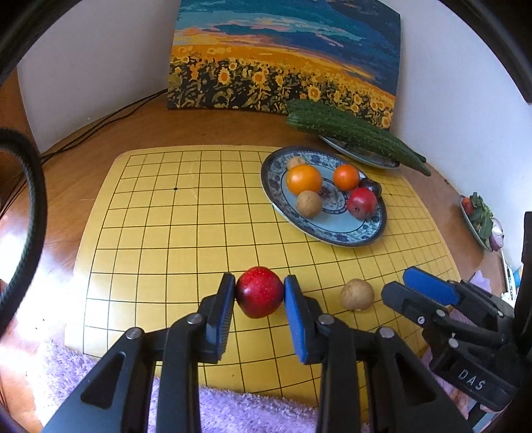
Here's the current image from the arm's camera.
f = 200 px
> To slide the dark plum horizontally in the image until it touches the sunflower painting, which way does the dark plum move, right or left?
left
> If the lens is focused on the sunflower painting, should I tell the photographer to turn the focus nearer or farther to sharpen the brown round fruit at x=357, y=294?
nearer
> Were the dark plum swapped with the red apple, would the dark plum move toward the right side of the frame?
no
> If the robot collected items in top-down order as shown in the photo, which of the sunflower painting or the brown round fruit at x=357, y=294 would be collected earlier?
the sunflower painting
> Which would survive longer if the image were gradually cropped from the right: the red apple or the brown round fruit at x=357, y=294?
the red apple
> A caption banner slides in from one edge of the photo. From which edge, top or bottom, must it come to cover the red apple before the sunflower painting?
bottom
